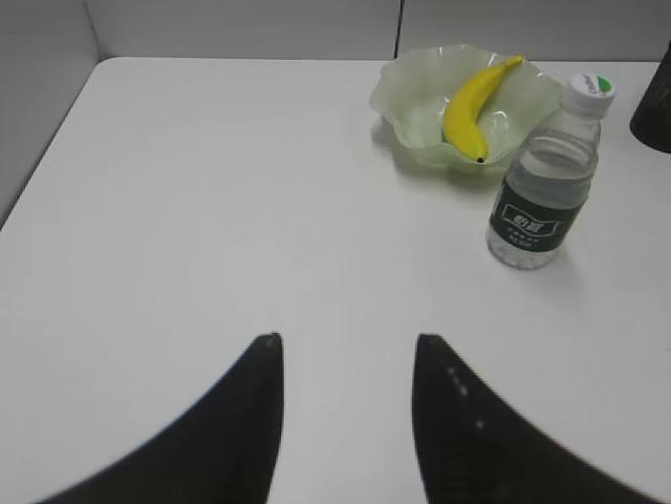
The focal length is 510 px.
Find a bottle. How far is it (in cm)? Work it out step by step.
Location: (541, 198)
Edges: (507, 264), (600, 77)
Apparent span = sqrt((600 - 507)**2 + (264 - 77)**2) = 209 px
Real span ~ 17.1 cm
Distance from the camera = focal length * real span / apparent span = 510 * 17.1 / 209 = 41.7 cm
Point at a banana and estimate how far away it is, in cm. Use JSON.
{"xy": [464, 135], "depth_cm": 51.4}
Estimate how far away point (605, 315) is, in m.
0.43
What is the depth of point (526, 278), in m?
0.45
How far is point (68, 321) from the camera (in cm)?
41.1
